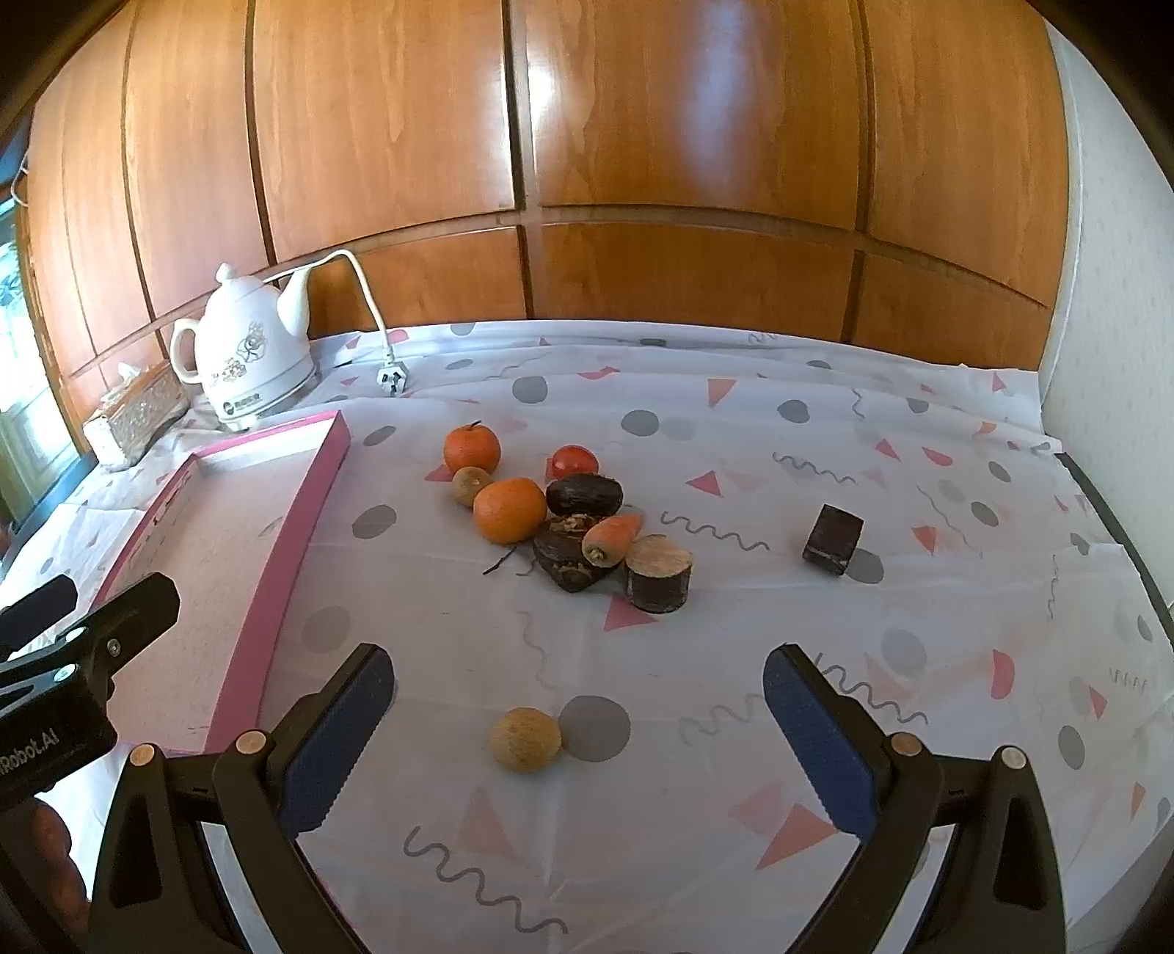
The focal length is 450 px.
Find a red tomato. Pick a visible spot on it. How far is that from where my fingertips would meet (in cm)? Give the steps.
Where the fingertips would meet: pixel (580, 636), depth ≈ 12.9 cm
Red tomato: pixel (574, 461), depth ≈ 28.4 cm
Forward = object depth - fingertip depth = 28.4 - 12.9 = 15.5 cm
Right of the fingertips ≈ -0.2 cm
Down from the fingertips ≈ -6.9 cm
Straight-line distance = √(forward² + right² + down²) = √(15.5² + (-0.2)² + (-6.9)²) = 17.0 cm
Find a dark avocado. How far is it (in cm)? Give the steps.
Location: (584, 496)
Edges: (545, 494), (623, 496)
Size in pixels = √((623 - 545)² + (496 - 494)²) = 78 px
True size ≈ 4.3 cm
Depth = focal length × true size / size in pixels = 450 × 4.3 / 78 = 24.8 cm
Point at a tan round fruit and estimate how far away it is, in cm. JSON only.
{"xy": [525, 740], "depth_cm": 14.6}
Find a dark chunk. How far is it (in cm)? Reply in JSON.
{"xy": [833, 538], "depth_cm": 21.2}
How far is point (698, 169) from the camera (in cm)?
35.4
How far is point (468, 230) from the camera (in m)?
0.434
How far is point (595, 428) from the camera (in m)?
0.346
